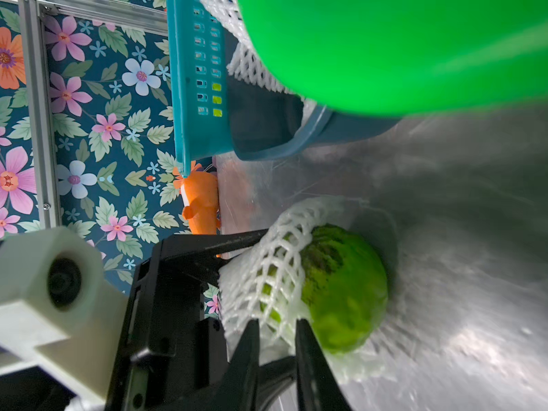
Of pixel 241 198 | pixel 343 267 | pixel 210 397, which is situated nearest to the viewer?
pixel 210 397

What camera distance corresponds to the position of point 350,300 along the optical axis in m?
0.12

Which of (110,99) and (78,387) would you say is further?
(110,99)

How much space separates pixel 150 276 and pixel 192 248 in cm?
3.0

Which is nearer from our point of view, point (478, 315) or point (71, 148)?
point (478, 315)

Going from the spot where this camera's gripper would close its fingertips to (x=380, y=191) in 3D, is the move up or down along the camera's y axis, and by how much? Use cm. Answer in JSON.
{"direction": "up", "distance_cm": 5.7}

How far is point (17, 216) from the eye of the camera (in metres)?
0.53

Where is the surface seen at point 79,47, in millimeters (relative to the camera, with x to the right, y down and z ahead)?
(-477, -360, 547)

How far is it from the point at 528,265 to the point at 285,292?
0.308ft

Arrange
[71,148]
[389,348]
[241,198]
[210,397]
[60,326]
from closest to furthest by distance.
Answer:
[210,397]
[60,326]
[389,348]
[241,198]
[71,148]

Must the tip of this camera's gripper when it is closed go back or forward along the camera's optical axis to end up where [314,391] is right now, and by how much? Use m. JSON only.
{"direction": "back", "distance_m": 0.033}

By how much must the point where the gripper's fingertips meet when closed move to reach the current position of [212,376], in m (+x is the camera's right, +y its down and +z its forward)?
(-0.039, 0.054, 0.054)

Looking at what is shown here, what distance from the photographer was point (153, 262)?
0.499 feet

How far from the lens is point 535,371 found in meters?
0.09

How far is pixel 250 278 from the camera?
12.4 cm

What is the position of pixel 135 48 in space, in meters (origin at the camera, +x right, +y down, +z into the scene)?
(-0.370, -0.391, 0.597)

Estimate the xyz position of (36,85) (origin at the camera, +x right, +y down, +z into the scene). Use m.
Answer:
(-0.531, -0.249, 0.499)

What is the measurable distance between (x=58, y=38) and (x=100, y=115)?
0.572ft

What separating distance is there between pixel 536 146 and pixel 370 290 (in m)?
0.08

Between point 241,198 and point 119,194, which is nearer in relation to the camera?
point 241,198

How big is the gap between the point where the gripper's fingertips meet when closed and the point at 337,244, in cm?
5.4

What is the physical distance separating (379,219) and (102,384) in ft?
0.54

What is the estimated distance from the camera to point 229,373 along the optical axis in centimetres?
7.2

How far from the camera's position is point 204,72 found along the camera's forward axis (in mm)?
195

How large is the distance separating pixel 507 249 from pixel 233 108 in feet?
0.65

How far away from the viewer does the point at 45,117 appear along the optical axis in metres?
0.51

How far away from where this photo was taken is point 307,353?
0.251 ft
